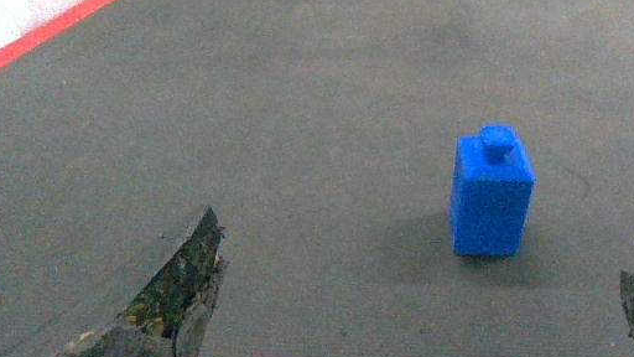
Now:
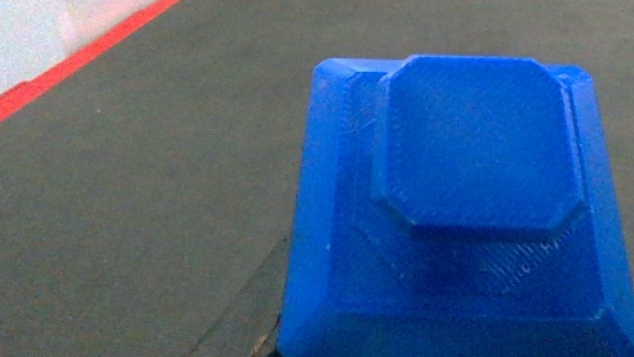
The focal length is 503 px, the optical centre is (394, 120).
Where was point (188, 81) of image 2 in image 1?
[157, 53]
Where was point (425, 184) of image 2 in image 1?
moved
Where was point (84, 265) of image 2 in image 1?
[66, 218]
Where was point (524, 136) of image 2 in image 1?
moved
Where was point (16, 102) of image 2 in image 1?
out of view
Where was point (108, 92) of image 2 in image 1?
[72, 65]
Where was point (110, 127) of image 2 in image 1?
[79, 95]
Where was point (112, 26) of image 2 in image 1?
[68, 8]
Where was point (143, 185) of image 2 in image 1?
[120, 145]
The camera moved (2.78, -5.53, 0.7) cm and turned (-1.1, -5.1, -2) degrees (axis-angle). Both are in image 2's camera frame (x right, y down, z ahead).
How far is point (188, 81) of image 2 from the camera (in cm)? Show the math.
In image 1: (157, 53)
Lens distortion: small
With the camera's turn undone = (157, 53) rotated by (1.1, 5.1, 2) degrees = (212, 39)
Disparity in y = 39 - 81 = -42 px
Pixels from centre = 39 - 120 = -81 px
Depth = (focal length · move down - pixels from centre · move ahead) / disparity = (503 · (-5.53) - (-81) · 0.7) / (-42) = (-2781.59 - (-56.7)) / (-42) = -2724.89 / (-42) = 64.9 cm
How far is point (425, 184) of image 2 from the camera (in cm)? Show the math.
In image 1: it moved, so can't triangulate
Estimated depth ≈ 6.2 cm
